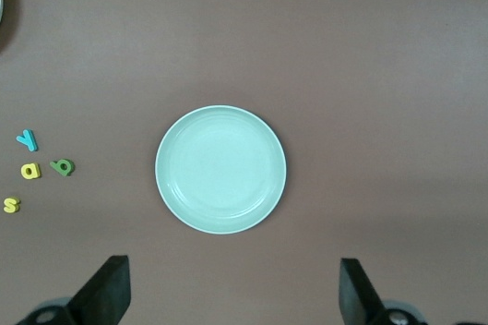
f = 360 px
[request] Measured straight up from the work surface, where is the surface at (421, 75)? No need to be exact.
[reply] Approximately 0 in
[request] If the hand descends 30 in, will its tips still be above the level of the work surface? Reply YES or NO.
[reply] NO
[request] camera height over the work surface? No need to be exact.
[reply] Approximately 22 in
